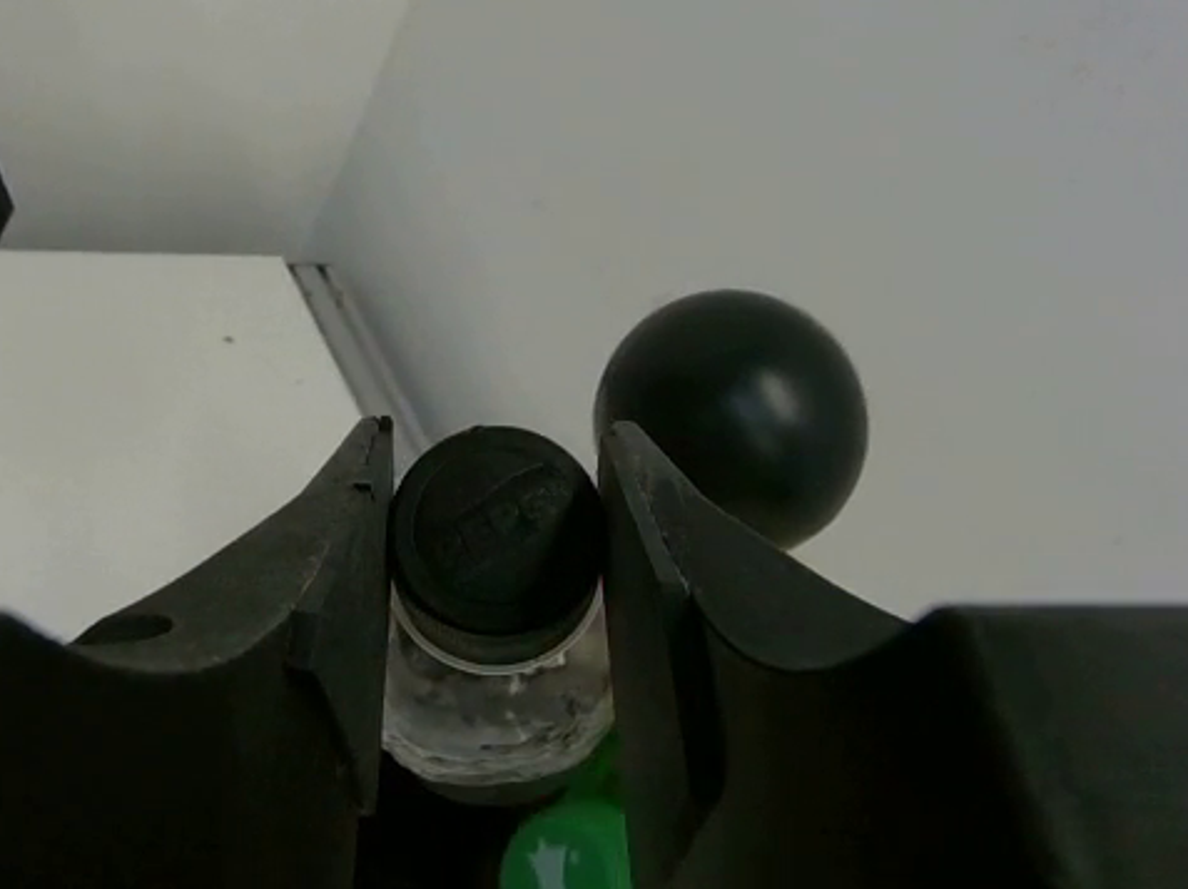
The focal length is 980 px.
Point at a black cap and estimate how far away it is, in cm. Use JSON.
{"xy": [496, 526], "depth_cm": 12.8}
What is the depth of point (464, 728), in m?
0.141
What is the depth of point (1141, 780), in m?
0.030
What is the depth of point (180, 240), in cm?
88.1
